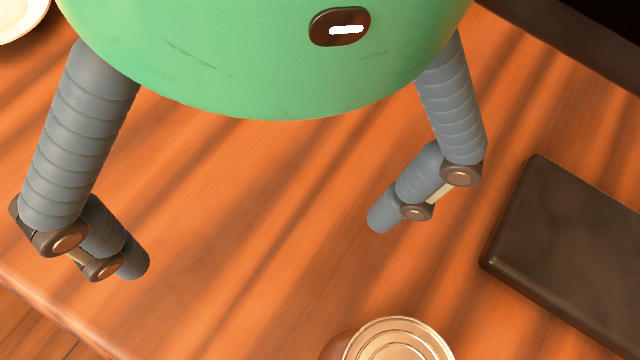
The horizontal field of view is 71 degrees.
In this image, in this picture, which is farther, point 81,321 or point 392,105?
point 392,105

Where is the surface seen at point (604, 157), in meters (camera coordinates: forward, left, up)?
(0.427, -0.273, 0.022)

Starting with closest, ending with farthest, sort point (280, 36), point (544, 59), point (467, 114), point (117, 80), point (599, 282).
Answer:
point (280, 36) < point (117, 80) < point (467, 114) < point (599, 282) < point (544, 59)

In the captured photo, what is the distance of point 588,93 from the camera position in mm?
456

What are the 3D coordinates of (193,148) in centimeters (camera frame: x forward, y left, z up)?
(36.4, 10.3, 2.6)

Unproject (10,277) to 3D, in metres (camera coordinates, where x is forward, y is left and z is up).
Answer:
(0.308, 0.214, -0.067)

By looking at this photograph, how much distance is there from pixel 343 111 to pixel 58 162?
0.071m

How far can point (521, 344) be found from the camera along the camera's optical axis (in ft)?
1.128

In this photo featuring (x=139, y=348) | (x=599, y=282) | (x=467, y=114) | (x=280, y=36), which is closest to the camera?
(x=280, y=36)

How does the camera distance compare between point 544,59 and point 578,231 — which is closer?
point 578,231

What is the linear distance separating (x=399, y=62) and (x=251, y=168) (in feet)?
0.952

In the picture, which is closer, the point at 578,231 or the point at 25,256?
the point at 25,256

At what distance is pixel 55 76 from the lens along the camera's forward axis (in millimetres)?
370

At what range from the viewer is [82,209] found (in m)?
0.128

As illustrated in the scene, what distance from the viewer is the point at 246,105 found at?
0.278 ft

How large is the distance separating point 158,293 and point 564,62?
1.476 feet

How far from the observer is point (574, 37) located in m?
0.200

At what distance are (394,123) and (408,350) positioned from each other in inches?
8.53

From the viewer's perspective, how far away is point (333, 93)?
85 mm

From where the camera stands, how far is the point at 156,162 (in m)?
0.355

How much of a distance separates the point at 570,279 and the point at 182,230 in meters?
0.300

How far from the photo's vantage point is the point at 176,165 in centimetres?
35.6

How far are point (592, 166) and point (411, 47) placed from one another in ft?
1.365
